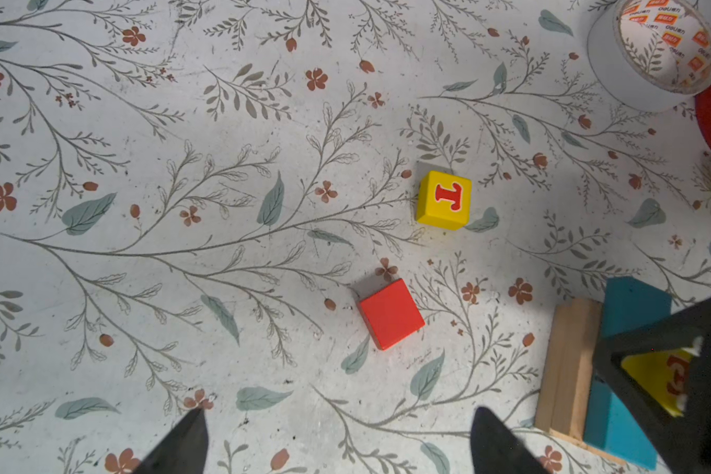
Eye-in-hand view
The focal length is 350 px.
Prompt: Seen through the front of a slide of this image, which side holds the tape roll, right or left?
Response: Right

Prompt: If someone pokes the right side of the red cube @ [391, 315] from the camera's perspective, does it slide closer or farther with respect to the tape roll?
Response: Farther

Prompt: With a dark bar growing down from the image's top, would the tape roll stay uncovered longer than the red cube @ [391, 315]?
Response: No

